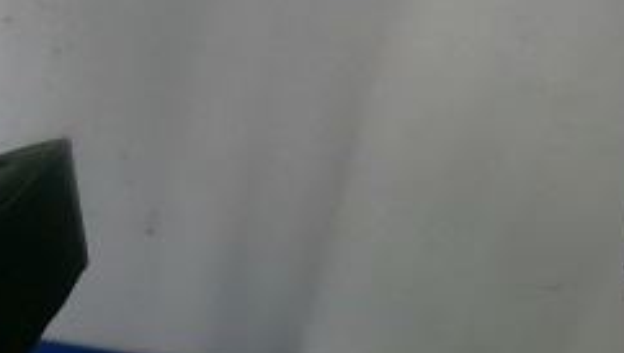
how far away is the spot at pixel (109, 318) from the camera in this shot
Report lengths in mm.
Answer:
229 mm
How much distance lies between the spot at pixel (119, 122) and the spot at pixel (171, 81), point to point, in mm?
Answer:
25 mm
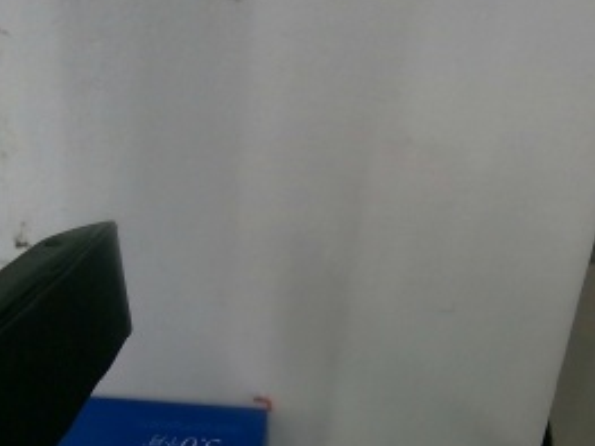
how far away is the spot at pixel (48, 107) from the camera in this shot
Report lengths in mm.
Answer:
205 mm
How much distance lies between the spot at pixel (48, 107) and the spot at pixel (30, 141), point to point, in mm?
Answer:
17 mm
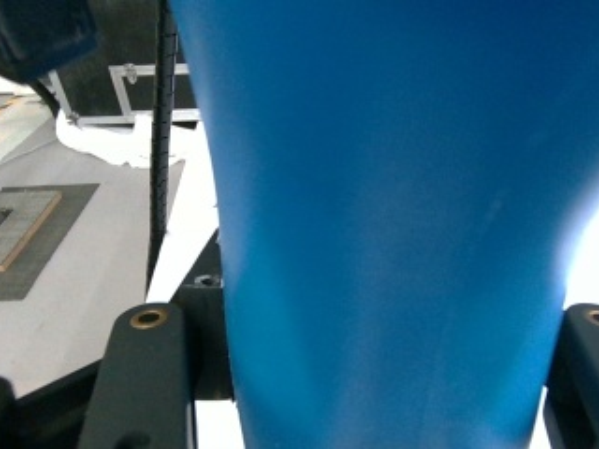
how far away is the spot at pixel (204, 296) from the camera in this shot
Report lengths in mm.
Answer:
83 mm
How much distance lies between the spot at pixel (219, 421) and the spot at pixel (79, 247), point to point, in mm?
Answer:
1492 mm
